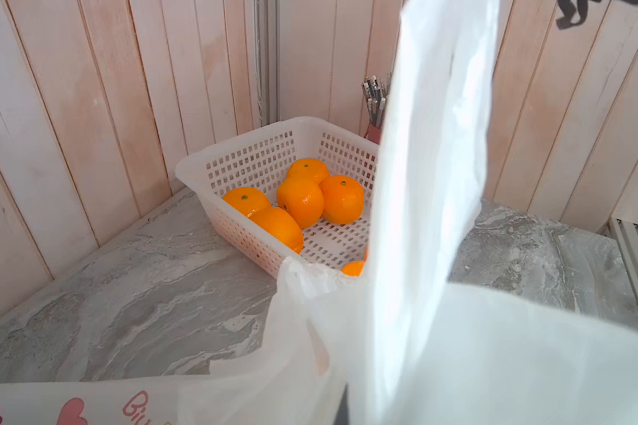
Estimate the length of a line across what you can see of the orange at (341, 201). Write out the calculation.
Real span: about 6.8 cm
Edges: (341, 175), (341, 223)
Span in the image = 223 - 175 = 48 px
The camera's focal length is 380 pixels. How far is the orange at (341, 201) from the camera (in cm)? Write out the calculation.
Depth = focal length * real span / span in the image = 380 * 6.8 / 48 = 53.8 cm
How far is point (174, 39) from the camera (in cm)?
56.2
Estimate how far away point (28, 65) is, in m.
0.40
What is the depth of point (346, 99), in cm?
77.1
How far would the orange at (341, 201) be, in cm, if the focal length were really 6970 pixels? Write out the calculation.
Depth = focal length * real span / span in the image = 6970 * 6.8 / 48 = 987.4 cm
